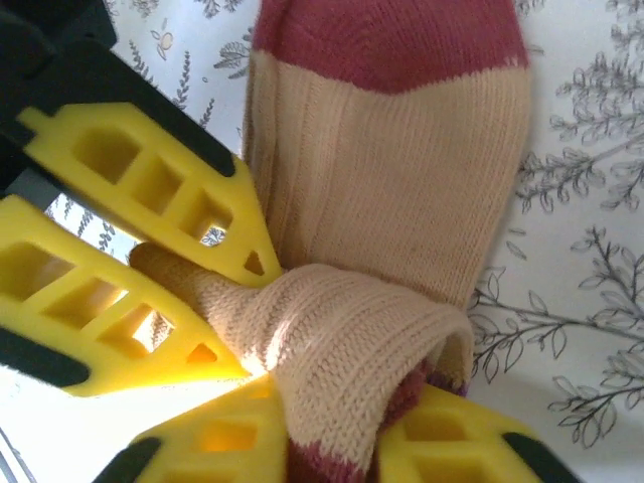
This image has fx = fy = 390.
The camera sees the floral tablecloth seen at column 584, row 201 at a depth of 88 millimetres.
The distance between the lens and pixel column 111, row 96 is 78 millimetres.
Between pixel column 128, row 273 and pixel column 406, row 243, the one closer to the camera is pixel column 128, row 273.
Pixel column 426, row 66 lies at a distance from the floral tablecloth seen at column 584, row 201 of about 50 millimetres.
Straight-line distance, pixel column 406, row 243 to pixel column 111, row 96: 76 millimetres.
Checking pixel column 426, row 66 against pixel column 306, row 421, the one with less depth is pixel column 306, row 421.
